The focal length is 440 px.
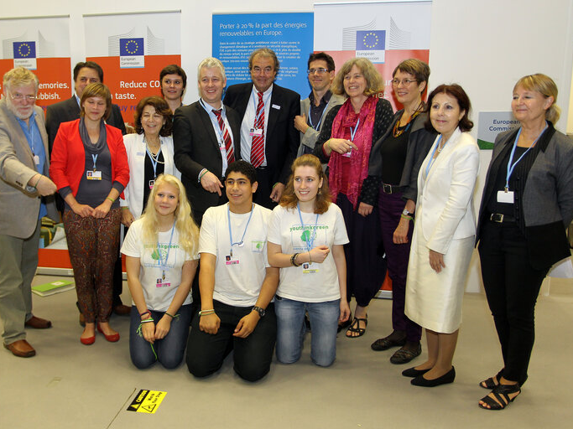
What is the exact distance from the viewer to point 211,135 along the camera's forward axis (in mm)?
3154

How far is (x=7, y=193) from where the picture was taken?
2818 millimetres

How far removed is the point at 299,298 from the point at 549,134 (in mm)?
1665

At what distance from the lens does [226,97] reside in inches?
138

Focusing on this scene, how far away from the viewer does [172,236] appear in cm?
284

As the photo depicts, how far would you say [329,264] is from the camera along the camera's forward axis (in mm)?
2843

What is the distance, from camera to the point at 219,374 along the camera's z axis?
8.86 feet

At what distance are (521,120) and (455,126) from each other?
311mm

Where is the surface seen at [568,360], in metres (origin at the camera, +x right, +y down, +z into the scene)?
(1.91, 0.99, 3.03)

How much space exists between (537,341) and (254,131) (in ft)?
8.66

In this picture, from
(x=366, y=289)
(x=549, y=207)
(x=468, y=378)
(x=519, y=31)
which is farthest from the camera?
(x=519, y=31)

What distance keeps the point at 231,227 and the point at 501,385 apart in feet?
5.94

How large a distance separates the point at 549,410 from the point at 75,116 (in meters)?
3.69

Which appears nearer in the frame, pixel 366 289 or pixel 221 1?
pixel 366 289

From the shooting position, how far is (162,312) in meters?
2.88

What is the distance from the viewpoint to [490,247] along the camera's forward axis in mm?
2396

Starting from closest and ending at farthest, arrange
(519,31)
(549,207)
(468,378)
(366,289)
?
1. (549,207)
2. (468,378)
3. (366,289)
4. (519,31)

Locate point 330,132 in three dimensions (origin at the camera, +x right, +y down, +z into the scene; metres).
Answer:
(0.32, -0.59, 3.18)

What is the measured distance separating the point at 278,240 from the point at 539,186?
1.45 metres

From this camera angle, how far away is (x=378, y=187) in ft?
9.93

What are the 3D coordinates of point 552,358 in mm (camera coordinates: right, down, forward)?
(1822, 987, 3057)

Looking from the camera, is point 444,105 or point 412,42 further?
point 412,42

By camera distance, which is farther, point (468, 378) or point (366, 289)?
point (366, 289)
